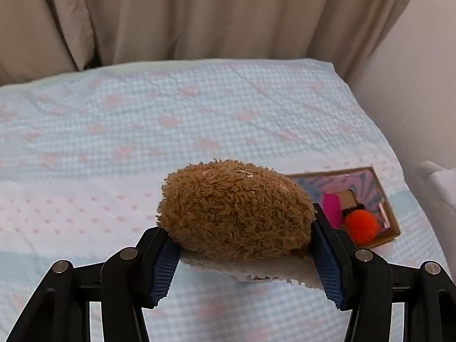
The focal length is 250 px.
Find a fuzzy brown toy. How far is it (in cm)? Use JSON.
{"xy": [228, 209], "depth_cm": 8.9}
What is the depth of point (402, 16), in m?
0.634
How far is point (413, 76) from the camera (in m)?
0.663
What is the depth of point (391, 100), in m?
0.780
